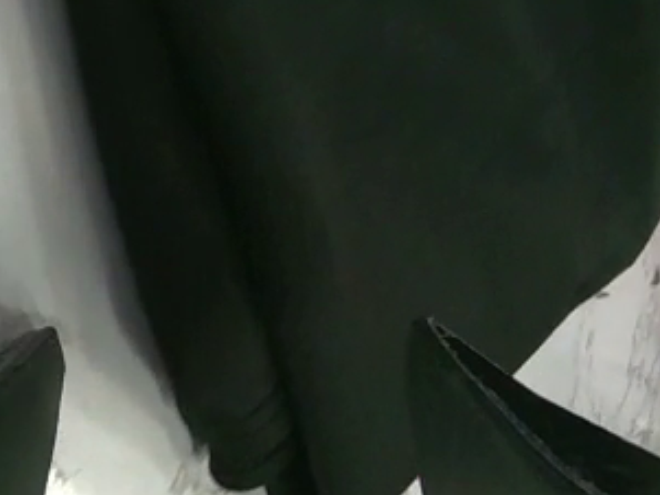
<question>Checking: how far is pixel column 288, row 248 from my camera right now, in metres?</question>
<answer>Estimated at 0.156 m.</answer>
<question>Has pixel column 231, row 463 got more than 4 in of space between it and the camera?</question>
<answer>Yes.</answer>
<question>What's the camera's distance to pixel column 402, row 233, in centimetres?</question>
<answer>I'd say 18.3 cm.</answer>
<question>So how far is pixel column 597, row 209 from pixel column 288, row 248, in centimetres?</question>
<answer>Around 11.9 cm, point to point.</answer>
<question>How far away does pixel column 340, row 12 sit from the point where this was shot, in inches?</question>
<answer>It's roughly 6.2 in from the lens.</answer>
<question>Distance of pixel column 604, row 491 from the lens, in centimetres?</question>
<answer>I'd estimate 8.2 cm.</answer>
